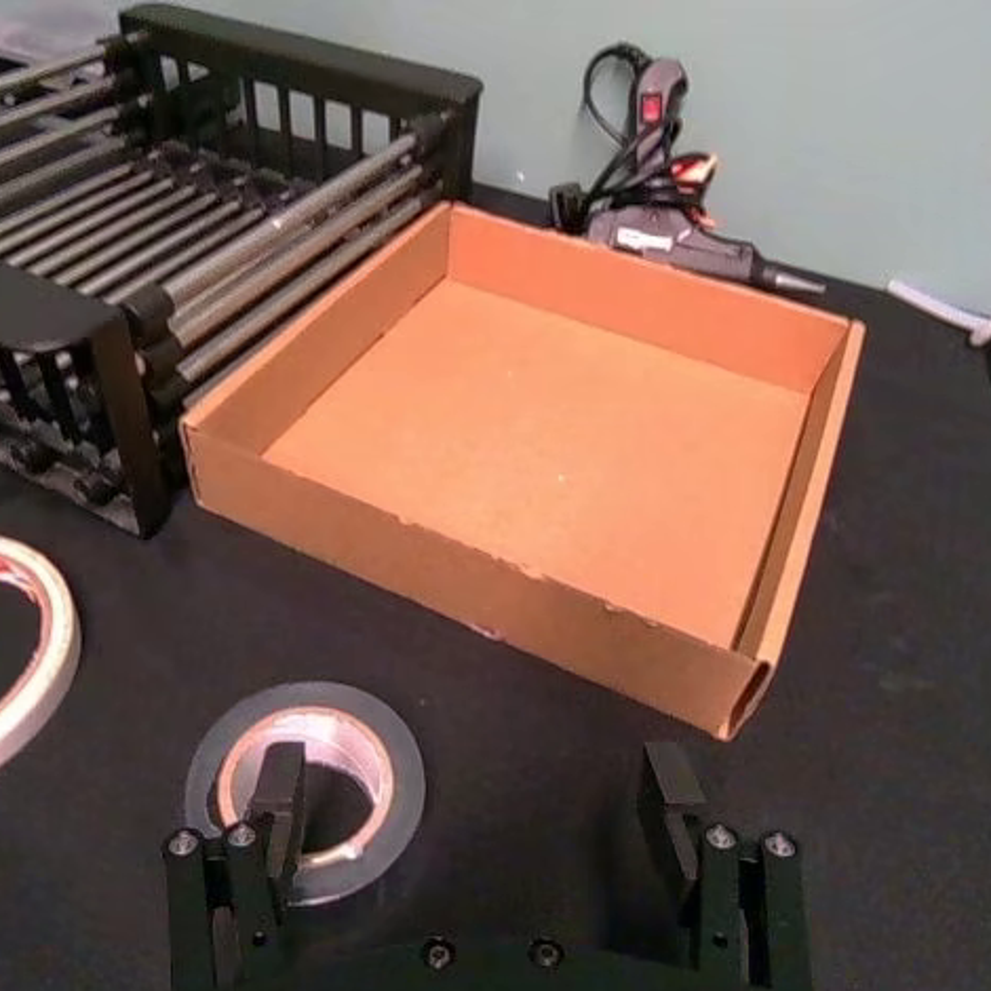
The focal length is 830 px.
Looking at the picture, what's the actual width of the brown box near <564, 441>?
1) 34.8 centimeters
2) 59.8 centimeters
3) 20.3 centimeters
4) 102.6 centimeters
3
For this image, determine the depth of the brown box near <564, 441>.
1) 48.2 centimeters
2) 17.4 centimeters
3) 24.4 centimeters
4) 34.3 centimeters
4
